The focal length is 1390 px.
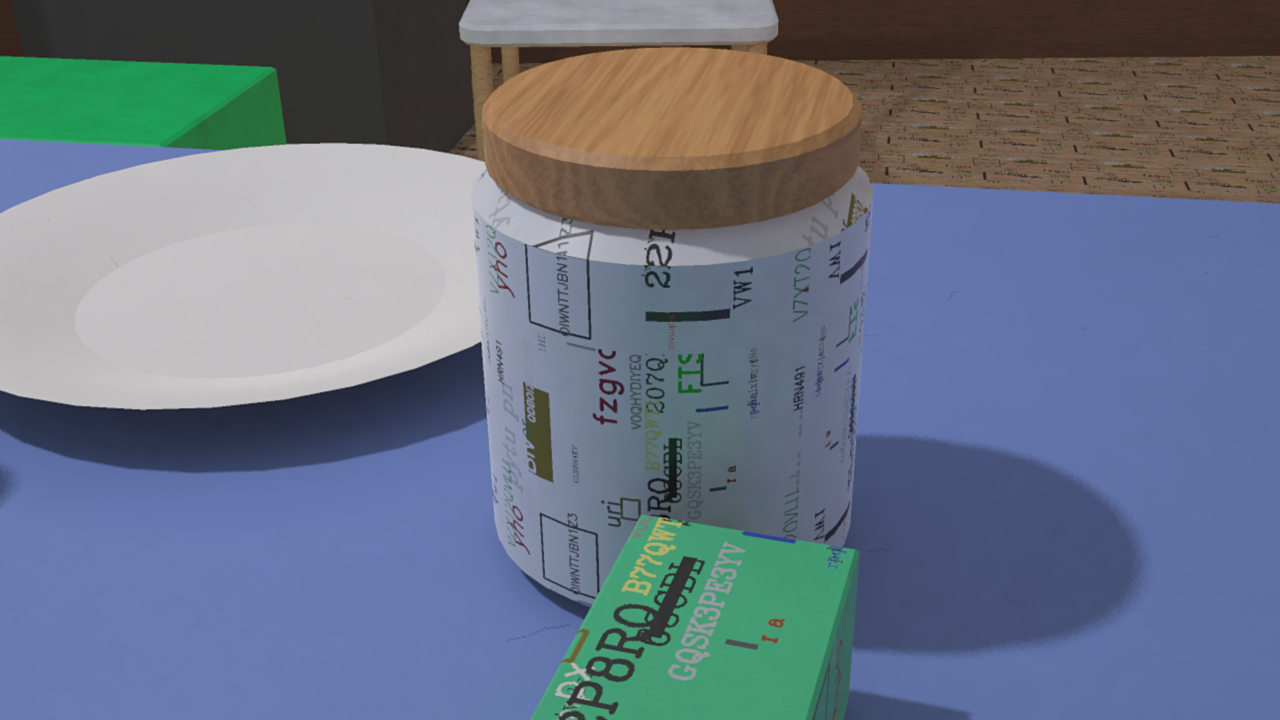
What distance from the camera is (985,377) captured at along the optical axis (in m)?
0.414

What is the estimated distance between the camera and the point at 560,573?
0.311 m

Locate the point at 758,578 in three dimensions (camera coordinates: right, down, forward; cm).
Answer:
(2.2, 4.1, 26.4)

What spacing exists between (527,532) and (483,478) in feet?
0.186

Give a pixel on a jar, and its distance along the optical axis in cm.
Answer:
(669, 302), 27.1 cm

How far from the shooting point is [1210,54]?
3346mm

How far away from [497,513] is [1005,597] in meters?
0.120

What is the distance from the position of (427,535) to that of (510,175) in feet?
0.352

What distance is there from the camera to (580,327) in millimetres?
278

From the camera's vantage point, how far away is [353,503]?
359 millimetres

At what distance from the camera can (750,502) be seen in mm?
296

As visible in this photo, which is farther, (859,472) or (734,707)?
(859,472)

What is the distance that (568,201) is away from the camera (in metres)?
0.271

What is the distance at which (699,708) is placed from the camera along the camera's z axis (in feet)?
0.762

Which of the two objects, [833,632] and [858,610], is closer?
[833,632]

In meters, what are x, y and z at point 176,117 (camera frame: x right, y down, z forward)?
(-0.500, -0.262, 1.501)

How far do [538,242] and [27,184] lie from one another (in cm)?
37.6
